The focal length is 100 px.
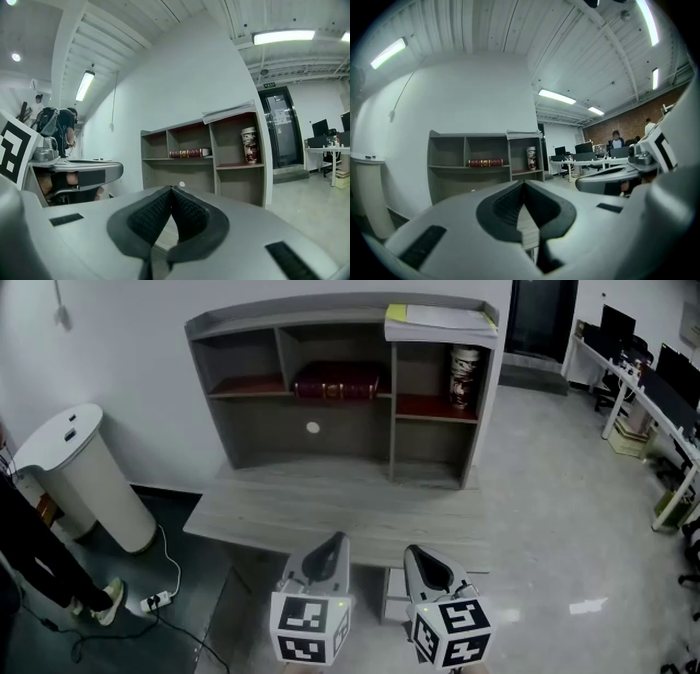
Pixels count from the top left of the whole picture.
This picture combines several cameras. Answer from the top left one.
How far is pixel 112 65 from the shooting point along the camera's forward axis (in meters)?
1.567

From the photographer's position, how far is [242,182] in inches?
20.60

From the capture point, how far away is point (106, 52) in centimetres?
122.8

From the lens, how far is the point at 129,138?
3.991 feet

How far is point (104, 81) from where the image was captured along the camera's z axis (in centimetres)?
196.0

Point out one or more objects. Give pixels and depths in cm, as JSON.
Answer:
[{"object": "book", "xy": [188, 153], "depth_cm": 54.3}]

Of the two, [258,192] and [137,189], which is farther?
[137,189]

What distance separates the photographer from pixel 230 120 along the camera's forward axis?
1.869 feet

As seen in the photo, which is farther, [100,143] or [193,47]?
[100,143]

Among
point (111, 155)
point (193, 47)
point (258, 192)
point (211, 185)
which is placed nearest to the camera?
point (258, 192)

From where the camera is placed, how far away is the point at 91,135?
2.428 m

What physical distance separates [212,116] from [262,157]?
310 millimetres

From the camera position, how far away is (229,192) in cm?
55.9

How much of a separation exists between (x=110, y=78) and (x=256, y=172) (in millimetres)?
2955

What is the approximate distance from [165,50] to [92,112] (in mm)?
3111

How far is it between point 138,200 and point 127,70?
2090 millimetres

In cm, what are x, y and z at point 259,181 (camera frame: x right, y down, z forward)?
(48.7, 24.9, 46.1)

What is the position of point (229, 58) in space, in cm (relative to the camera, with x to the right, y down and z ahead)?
(42.8, -62.9, 59.1)
